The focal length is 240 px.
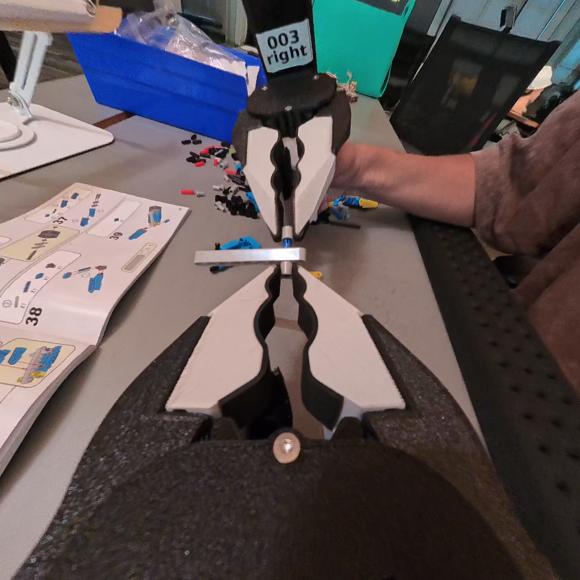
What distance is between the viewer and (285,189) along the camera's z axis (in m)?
0.220

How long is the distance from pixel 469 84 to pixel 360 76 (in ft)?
1.497

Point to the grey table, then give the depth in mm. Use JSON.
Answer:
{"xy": [392, 282], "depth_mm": 290}

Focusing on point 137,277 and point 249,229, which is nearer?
point 137,277

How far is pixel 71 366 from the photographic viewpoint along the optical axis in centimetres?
15.2

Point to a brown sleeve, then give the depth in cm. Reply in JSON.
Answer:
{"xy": [533, 175], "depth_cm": 29.4}

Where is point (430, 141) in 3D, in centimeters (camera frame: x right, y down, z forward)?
(65.6, -69.2, 113.2)

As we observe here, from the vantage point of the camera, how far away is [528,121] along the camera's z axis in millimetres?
2211

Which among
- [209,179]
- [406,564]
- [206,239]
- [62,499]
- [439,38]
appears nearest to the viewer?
[406,564]

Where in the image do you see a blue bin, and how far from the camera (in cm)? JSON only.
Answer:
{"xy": [157, 81], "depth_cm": 38.6}

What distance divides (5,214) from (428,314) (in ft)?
1.412

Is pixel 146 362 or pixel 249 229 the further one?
pixel 249 229

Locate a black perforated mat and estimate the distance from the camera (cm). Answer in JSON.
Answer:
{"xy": [502, 345], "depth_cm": 23.2}

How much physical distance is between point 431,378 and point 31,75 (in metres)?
0.514

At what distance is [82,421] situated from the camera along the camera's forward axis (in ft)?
0.469

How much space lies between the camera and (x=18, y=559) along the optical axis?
107 mm

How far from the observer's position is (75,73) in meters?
2.044

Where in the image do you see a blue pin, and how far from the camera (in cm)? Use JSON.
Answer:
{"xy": [287, 242], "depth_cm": 15.2}

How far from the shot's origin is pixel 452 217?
34.9 cm

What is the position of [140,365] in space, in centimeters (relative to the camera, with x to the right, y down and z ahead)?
(-10.4, 5.3, 17.0)

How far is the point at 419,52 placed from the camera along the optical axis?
2416 mm

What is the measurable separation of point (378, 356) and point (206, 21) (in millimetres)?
1923

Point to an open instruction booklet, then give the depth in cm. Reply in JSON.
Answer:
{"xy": [62, 266], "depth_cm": 19.2}
